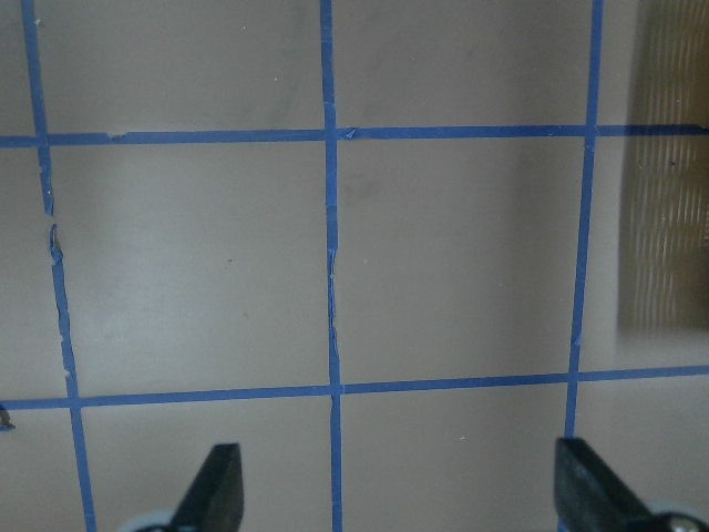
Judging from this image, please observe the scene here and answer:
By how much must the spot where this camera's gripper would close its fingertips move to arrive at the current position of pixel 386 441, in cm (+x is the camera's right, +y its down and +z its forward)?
(1.7, 11.8, 35.5)

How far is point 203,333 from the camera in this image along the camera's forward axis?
478mm

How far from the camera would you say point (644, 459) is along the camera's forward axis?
0.54 metres

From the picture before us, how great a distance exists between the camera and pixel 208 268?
467mm

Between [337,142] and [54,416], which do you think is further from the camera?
[54,416]

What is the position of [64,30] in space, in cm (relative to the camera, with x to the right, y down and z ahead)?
(-23.9, -19.3, 41.9)

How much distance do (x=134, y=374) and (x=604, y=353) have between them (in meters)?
0.46

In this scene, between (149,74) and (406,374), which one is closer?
(149,74)

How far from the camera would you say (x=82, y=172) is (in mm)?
442

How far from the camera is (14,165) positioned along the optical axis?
1.432 ft

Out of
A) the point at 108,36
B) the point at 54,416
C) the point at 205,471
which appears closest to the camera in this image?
the point at 205,471

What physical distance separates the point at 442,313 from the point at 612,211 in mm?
186

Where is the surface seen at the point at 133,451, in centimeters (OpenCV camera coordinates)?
(-21.6, 17.9, 49.6)

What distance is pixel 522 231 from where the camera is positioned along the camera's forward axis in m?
0.48

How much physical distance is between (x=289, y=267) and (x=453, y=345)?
175mm

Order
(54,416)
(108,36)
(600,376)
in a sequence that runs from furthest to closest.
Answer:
(600,376)
(54,416)
(108,36)

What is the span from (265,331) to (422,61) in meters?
0.28

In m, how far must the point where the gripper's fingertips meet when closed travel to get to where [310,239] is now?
0.32

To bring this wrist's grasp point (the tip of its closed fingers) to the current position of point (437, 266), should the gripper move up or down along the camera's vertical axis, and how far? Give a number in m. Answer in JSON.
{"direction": "up", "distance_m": 0.057}

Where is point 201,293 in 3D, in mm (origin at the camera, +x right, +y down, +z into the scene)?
(-142, 25, 471)

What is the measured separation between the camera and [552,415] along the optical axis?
52.3 cm

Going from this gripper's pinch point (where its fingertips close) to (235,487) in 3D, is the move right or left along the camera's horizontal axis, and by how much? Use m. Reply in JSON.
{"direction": "left", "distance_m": 0.044}

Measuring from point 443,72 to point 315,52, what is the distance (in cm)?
11.2

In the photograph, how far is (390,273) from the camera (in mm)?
481

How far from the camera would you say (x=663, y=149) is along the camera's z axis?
477mm

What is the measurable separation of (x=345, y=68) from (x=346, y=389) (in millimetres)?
295

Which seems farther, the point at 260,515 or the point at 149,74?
the point at 260,515
